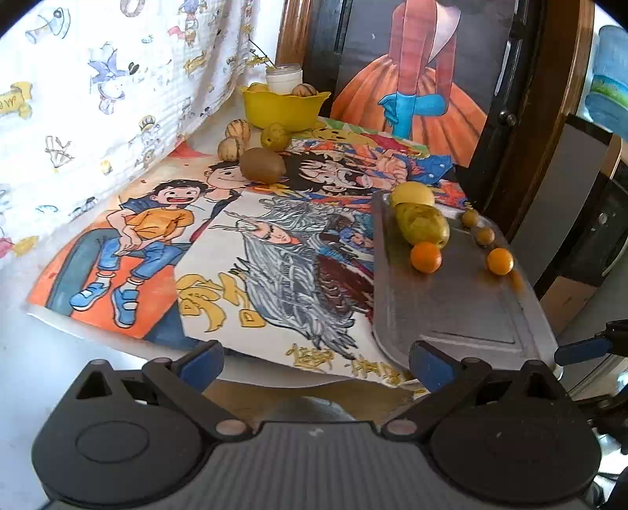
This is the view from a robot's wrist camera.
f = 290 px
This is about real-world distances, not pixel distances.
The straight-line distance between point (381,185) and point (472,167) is 0.836 metres.
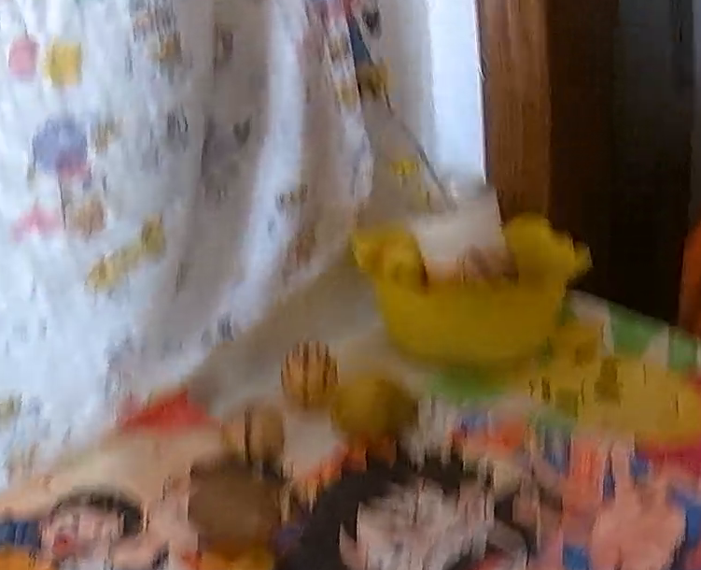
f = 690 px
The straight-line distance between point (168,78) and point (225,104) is 0.082 metres.
